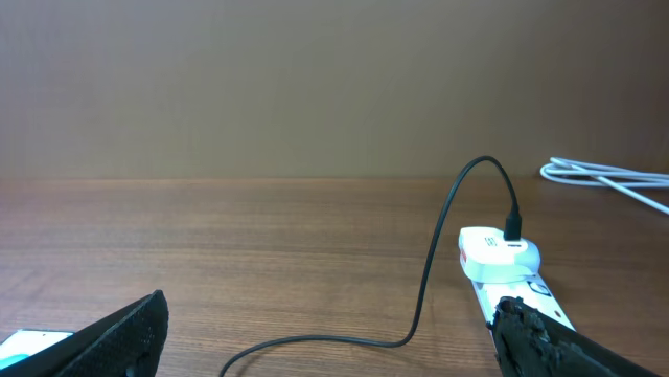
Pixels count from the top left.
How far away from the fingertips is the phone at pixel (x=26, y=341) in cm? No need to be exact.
38 cm
